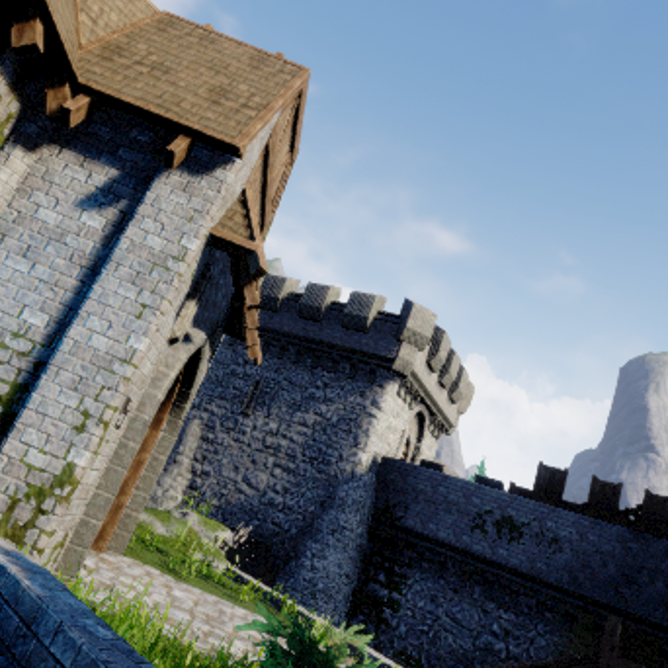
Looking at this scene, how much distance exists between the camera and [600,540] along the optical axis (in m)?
23.5

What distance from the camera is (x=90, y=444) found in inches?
303

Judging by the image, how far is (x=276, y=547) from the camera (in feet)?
91.2

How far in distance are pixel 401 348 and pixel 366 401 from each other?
2866mm

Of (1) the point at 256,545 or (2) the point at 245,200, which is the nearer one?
(2) the point at 245,200

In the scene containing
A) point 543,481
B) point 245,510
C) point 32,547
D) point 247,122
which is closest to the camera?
point 32,547

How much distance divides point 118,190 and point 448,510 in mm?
21692

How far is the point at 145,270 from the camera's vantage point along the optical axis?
325 inches

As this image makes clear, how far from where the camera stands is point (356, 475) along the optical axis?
27.8 meters

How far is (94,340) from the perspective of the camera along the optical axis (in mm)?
7958

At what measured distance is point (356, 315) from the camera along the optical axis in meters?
29.7

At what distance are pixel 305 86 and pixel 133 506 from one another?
8511 mm

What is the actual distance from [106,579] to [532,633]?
19.0m

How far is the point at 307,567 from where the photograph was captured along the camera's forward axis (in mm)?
26359

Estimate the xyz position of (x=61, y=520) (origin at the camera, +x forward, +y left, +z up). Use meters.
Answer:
(7.67, 3.19, -2.13)

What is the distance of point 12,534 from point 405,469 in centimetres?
2244

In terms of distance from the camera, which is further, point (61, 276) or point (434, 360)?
point (434, 360)

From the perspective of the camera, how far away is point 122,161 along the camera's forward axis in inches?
346

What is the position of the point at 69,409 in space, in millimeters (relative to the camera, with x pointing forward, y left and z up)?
(7738, 3197, -863)

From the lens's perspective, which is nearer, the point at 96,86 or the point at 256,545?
the point at 96,86

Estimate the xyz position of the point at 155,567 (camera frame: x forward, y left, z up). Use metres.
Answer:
(12.46, 3.36, -4.30)

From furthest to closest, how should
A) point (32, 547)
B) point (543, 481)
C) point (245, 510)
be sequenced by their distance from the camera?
point (245, 510)
point (543, 481)
point (32, 547)

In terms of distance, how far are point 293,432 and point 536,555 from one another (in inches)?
444
